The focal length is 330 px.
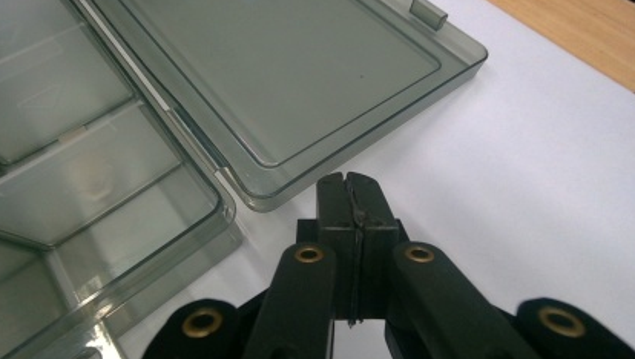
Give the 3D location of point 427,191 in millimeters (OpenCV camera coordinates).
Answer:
(46, 5, 141)

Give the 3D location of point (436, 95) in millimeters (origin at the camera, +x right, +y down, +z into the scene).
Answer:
(56, -40, 158)

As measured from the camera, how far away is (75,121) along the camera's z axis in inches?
5.91

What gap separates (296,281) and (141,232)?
0.10 metres

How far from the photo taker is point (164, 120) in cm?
10.4

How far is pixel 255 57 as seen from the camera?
0.569 ft

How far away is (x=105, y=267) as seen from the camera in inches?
4.94

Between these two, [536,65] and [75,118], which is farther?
[536,65]

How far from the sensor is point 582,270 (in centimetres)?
12.8

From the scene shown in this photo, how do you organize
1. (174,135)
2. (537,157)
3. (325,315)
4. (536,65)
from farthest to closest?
(536,65)
(537,157)
(174,135)
(325,315)

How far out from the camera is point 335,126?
15.4cm

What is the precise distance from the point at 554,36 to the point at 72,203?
0.27 meters

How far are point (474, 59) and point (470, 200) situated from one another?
79mm

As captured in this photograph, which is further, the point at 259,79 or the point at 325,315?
the point at 259,79

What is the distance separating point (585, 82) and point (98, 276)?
0.24m

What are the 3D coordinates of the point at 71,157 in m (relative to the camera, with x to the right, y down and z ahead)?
(-0.079, -0.007, 0.105)

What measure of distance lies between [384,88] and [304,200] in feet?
0.23

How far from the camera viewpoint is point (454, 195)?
0.14 metres

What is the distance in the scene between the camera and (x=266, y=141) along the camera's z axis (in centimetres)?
15.0

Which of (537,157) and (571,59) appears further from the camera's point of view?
(571,59)

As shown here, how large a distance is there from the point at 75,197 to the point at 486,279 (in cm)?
15.5

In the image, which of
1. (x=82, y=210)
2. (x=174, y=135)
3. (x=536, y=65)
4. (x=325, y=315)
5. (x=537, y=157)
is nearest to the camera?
(x=325, y=315)

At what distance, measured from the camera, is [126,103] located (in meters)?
0.16
